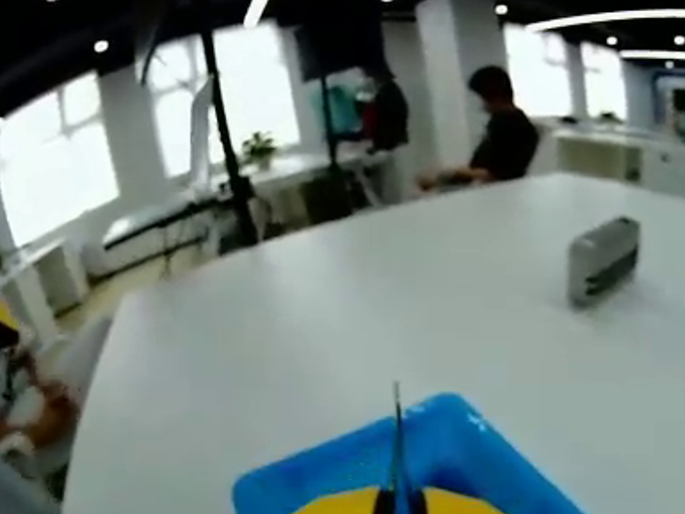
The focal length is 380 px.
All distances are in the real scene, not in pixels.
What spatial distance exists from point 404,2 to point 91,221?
4.328m

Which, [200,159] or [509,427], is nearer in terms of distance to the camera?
[509,427]

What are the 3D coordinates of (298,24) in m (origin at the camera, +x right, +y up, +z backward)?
(-0.603, 2.709, -3.763)

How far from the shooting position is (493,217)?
62.7 cm

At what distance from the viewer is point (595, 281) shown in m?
0.299

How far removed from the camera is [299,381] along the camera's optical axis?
0.300m

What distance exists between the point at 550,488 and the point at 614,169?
11.237ft

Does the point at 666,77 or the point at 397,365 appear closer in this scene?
the point at 397,365

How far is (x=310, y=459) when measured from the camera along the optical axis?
158 mm

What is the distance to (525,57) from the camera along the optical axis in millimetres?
4386

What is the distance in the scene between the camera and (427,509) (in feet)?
0.255

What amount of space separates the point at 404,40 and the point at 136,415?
4.835 m

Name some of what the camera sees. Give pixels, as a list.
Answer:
- tweezers [395,440]

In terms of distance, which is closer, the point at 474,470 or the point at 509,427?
the point at 474,470

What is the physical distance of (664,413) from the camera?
16.7 centimetres

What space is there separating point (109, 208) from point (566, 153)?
448.3 cm

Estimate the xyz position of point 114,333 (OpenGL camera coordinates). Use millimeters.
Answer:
(-341, -99, -478)

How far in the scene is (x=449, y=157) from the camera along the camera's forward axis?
402.8 centimetres
